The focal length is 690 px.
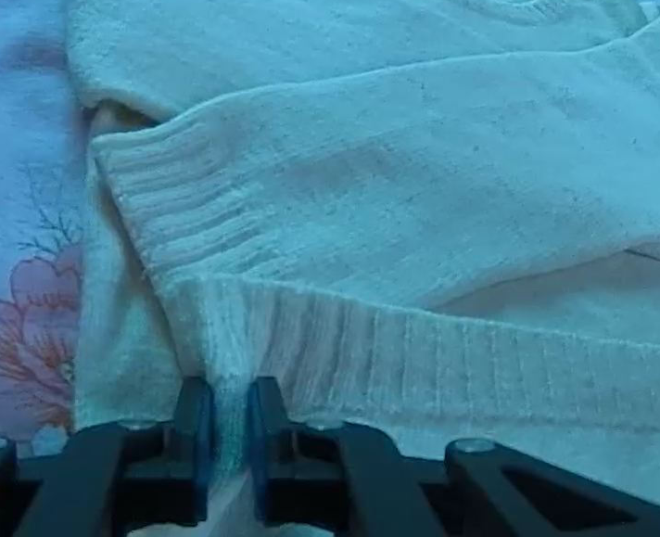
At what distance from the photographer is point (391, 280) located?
0.199m

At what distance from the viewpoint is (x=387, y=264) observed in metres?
0.203

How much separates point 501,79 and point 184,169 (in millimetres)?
156

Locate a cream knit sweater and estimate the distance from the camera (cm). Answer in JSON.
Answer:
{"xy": [390, 121], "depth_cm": 23.5}

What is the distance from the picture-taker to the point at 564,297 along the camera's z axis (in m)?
0.228

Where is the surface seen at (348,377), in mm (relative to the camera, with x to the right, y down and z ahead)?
(5, 27, 172)

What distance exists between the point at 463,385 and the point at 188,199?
0.302 ft

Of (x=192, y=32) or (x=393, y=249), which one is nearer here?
(x=393, y=249)

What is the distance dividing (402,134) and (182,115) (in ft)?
0.251

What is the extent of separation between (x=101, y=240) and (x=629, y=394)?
167mm

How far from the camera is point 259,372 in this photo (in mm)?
161

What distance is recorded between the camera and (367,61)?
26.2 cm

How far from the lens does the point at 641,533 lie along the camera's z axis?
7.0 centimetres

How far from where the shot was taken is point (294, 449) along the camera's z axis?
11.0 centimetres

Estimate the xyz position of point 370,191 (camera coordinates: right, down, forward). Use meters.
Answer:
(0.013, -0.024, 0.217)

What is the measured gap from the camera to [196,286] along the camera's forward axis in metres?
0.166

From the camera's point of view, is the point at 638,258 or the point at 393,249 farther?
the point at 638,258

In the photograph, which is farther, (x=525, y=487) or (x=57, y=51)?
(x=57, y=51)
